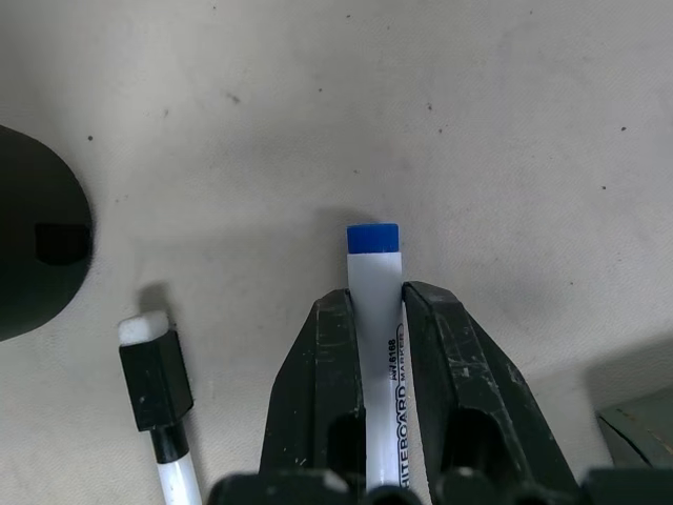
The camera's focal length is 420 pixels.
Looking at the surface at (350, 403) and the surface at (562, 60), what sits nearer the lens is the surface at (350, 403).
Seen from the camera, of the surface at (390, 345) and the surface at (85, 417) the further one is the surface at (85, 417).
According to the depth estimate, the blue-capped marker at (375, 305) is 101 mm from the camera.
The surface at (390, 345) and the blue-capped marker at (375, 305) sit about 11 mm from each other.
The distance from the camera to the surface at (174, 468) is 118 mm.
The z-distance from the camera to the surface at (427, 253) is 114 mm.
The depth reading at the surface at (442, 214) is 114 mm.
